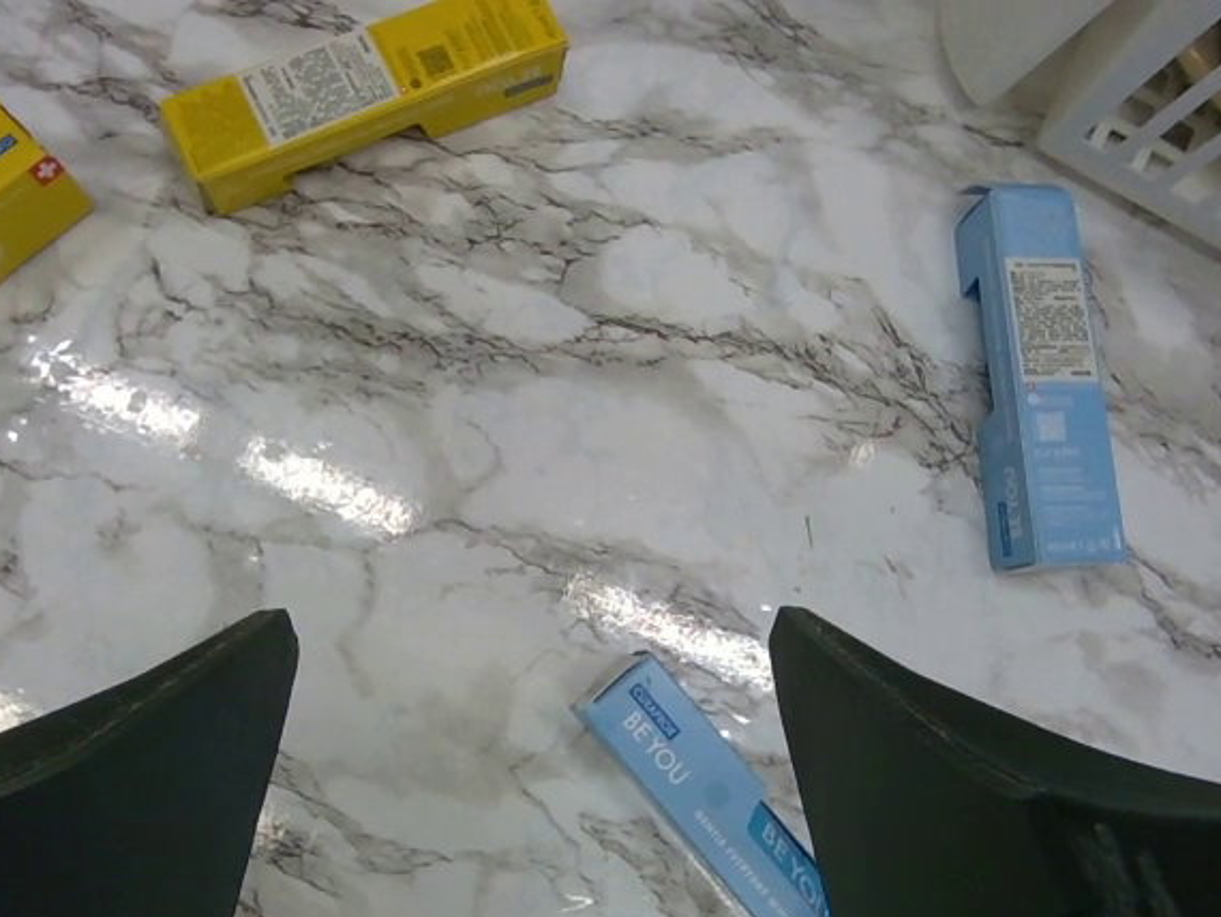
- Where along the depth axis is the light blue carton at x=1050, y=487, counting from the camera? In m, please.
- 0.328 meters
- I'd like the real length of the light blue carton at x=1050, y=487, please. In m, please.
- 0.161 meters
